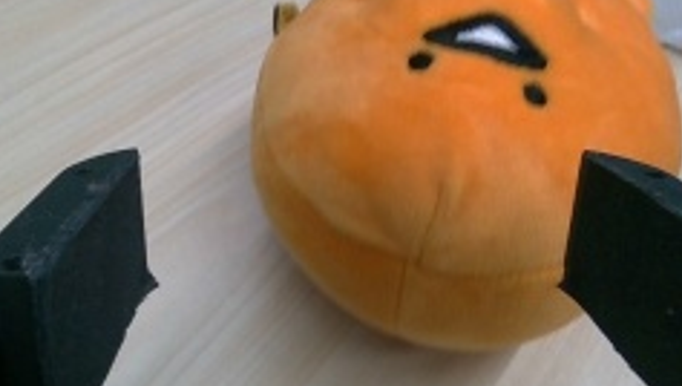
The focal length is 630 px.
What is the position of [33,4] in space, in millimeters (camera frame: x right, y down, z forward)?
(-162, -99, 312)

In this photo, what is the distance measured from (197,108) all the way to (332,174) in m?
0.145

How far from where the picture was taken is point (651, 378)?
86mm

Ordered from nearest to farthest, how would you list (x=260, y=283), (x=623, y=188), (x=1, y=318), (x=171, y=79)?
(x=1, y=318), (x=623, y=188), (x=260, y=283), (x=171, y=79)

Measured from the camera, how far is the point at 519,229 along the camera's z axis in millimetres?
139

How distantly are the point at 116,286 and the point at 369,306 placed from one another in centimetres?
9.1

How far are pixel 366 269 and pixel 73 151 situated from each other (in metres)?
0.154

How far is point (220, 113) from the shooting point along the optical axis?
0.893ft

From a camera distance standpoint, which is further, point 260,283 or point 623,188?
point 260,283

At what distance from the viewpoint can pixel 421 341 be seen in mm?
171

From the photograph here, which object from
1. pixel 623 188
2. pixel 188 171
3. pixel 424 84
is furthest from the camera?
pixel 188 171

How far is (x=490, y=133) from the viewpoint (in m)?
0.136

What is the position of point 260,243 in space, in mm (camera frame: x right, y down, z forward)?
(-30, 18, 230)

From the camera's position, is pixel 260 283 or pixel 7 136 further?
pixel 7 136

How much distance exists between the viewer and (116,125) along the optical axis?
10.30 inches

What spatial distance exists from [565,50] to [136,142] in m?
0.176

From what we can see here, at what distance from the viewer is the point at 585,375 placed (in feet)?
0.686

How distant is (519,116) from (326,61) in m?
0.049

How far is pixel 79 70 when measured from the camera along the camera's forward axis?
28.2cm

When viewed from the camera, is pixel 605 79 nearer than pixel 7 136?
Yes

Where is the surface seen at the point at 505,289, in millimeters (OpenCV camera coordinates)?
(37, 22, 146)

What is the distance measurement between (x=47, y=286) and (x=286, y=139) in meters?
0.095

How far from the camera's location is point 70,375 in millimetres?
71
